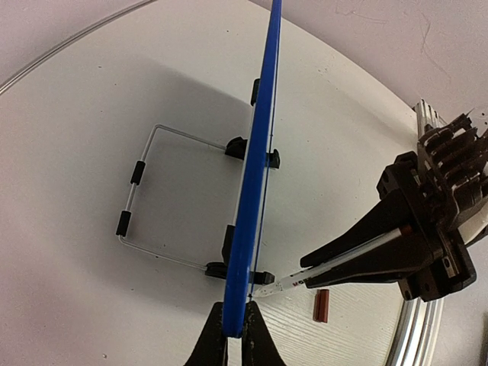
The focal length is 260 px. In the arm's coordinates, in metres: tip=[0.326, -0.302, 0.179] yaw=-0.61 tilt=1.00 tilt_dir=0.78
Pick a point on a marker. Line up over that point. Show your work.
Marker: at (300, 277)
Going straight down, the gripper lands at: (190, 312)
Error right in the picture ≈ 0.060 m
Error up in the picture ≈ 0.022 m
Picture right, in the arm's axes = (cos(yaw), sin(yaw)) = (cos(-0.61), sin(-0.61)) = (0.820, -0.573)
Picture up, in the arm's axes = (-sin(yaw), cos(yaw)) = (0.573, 0.820)
Move = error right × picture right + error up × picture up = 0.060 × (0.820, -0.573) + 0.022 × (0.573, 0.820) = (0.062, -0.016) m
New position = tip + move = (0.326, -0.302) + (0.062, -0.016) = (0.388, -0.318) m
Length of the move = √(0.062² + (-0.016)²) = 0.064 m
Lined up already (within 0.02 m)? 0.064 ≥ 0.02, so no
